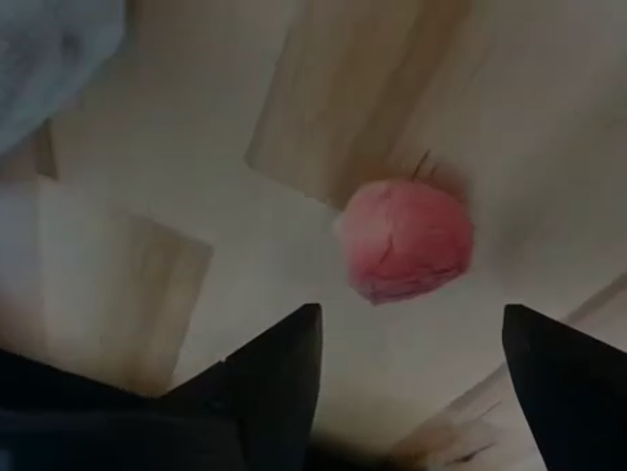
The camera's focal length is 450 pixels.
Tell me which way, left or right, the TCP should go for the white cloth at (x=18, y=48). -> left
